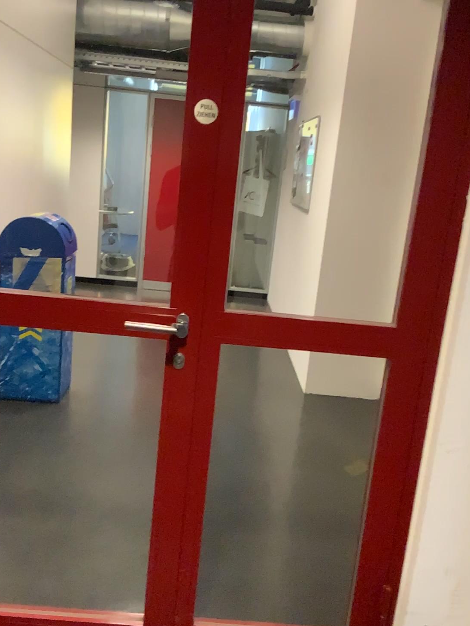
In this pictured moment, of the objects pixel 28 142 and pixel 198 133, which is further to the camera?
pixel 28 142

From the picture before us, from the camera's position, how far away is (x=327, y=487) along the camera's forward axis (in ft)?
11.0

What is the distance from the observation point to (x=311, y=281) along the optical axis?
4.65 meters

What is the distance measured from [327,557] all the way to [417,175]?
1.60m

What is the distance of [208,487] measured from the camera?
10.6 ft

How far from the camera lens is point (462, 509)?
6.47 feet

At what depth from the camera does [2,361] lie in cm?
415

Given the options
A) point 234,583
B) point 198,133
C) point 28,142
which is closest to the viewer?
point 198,133

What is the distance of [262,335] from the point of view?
1.90 metres

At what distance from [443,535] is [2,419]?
2.59 metres

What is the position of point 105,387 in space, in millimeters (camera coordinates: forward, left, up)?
(4367, 828, -475)

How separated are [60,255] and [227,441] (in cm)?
145

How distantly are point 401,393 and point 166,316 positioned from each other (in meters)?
0.69

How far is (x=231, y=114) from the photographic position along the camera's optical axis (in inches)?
68.8

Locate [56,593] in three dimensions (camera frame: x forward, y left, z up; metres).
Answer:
(2.34, 0.61, -0.97)

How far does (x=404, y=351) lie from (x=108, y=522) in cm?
155

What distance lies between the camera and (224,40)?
1715mm

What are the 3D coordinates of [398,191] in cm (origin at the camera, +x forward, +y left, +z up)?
(455, -108, 80)

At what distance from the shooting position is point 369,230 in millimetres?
4567

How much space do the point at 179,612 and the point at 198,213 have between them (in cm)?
121

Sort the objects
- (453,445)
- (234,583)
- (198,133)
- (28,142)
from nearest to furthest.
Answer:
(198,133), (453,445), (234,583), (28,142)

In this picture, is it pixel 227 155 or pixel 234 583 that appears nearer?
pixel 227 155
